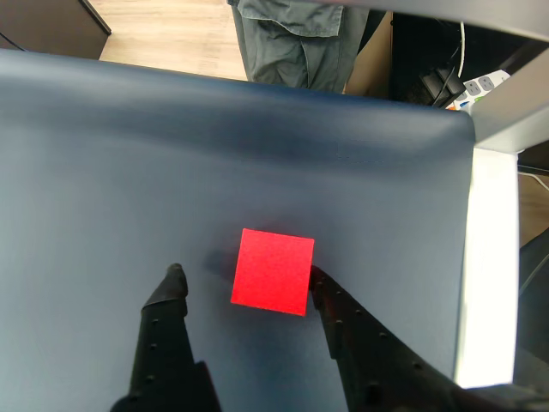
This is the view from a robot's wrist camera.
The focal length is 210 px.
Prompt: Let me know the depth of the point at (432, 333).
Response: Roughly 5.1 inches from the viewpoint.

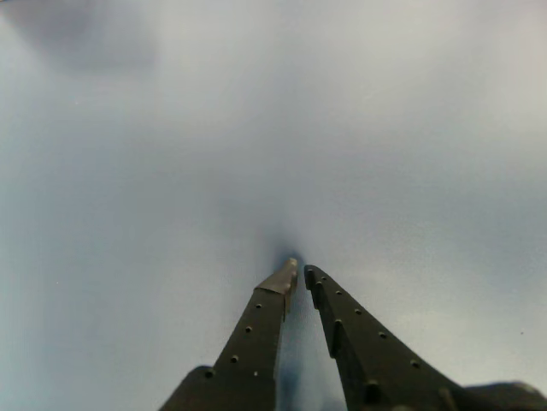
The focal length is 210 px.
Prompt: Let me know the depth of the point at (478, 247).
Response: Roughly 5.2 inches from the viewpoint.

